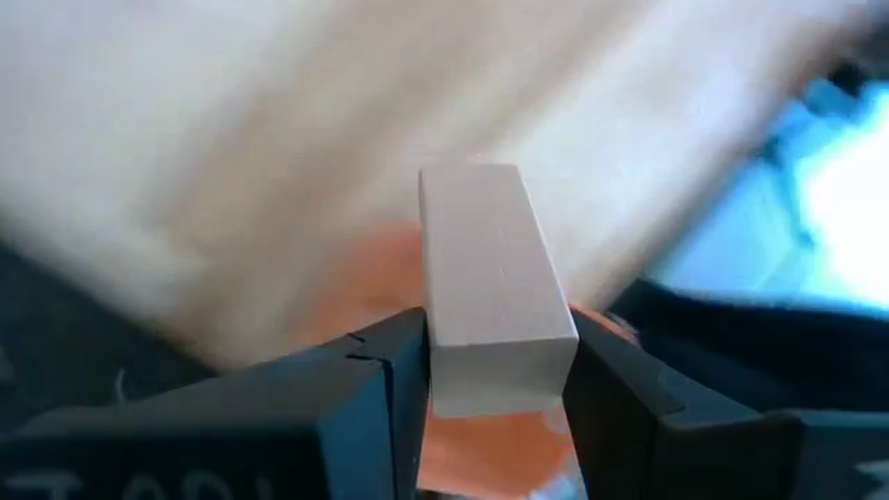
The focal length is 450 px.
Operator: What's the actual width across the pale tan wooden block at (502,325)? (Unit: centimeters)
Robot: That'd be about 2.8 centimeters.
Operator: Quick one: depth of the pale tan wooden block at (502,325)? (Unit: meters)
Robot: 0.088 meters, roughly.
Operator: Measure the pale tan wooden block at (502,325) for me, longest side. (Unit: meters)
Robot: I'd put the pale tan wooden block at (502,325) at 0.065 meters.
